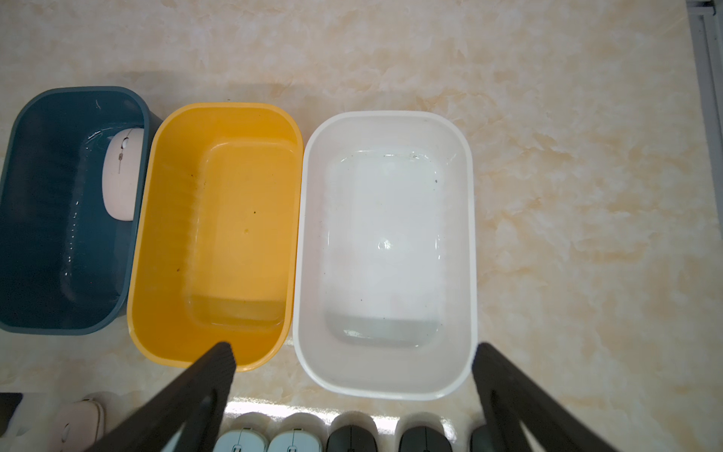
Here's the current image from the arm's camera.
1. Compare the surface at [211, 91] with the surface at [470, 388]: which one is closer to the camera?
The surface at [470, 388]
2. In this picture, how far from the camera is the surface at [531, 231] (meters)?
Around 0.289 m
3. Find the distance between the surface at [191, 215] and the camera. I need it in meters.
Around 0.310 m
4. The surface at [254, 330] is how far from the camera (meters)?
Around 0.292 m
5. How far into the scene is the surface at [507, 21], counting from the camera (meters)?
Around 0.325 m
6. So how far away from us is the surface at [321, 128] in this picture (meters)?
Around 0.253 m
